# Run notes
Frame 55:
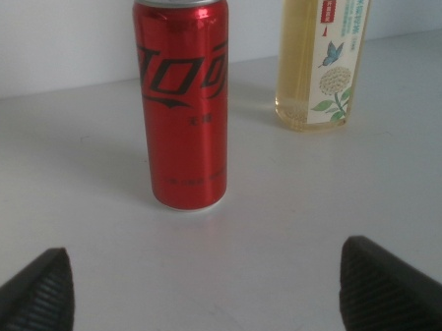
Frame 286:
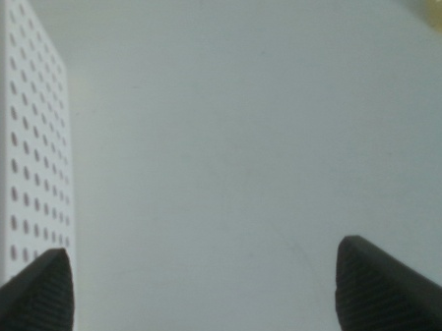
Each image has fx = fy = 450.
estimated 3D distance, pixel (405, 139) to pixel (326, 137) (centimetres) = 5.9
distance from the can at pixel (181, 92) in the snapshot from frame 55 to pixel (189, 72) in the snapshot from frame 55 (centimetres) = 1.3
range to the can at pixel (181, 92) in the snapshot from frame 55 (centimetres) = 25.8
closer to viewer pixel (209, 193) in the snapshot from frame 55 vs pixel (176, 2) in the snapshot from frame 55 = pixel (176, 2) in the snapshot from frame 55
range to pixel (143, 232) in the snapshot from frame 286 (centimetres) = 34.3
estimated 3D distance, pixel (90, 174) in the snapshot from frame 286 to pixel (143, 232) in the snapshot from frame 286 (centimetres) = 6.5
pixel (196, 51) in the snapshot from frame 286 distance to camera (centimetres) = 38.6
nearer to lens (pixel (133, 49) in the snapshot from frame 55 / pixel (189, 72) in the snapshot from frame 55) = pixel (189, 72) in the snapshot from frame 55
